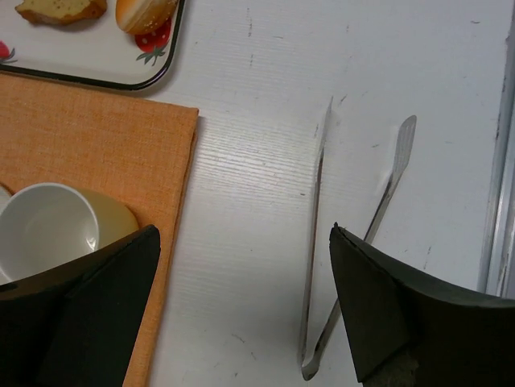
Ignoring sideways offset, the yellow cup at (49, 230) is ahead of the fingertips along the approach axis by 0.060 m.
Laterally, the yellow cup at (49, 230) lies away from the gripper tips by 0.166 m to the left.
